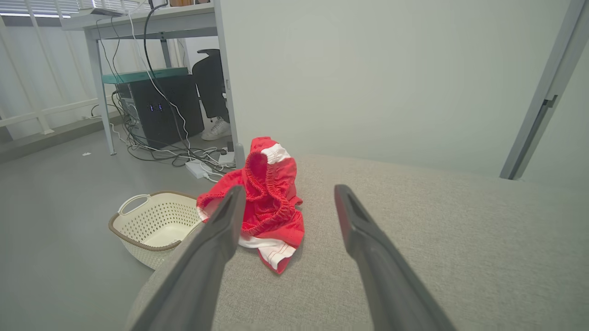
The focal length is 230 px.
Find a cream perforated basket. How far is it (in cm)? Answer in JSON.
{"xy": [152, 228], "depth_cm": 83.2}
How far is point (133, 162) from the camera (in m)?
1.468
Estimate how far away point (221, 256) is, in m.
0.075
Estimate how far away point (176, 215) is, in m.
0.872
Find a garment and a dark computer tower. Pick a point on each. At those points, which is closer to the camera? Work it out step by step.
Garment: pixel (273, 229), depth ≈ 28.2 cm
Dark computer tower: pixel (150, 123), depth ≈ 154.7 cm
Comparison: 28.2 < 154.7
Closer: garment
